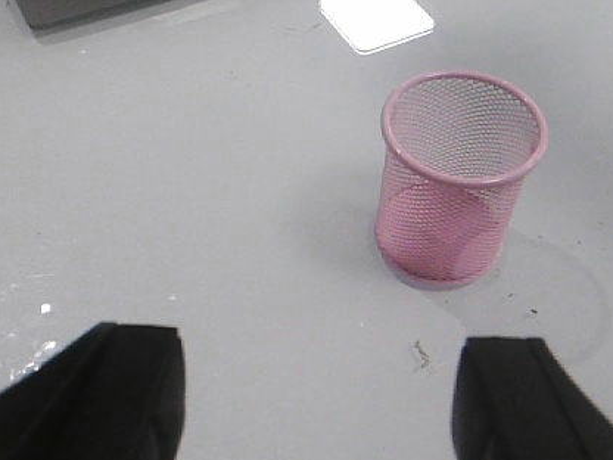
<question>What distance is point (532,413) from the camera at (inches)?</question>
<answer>3.6in.</answer>
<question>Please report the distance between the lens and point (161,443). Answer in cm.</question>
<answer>Estimated at 10.2cm.</answer>
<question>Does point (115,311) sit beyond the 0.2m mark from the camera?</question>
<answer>Yes</answer>
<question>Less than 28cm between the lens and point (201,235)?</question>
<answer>No</answer>
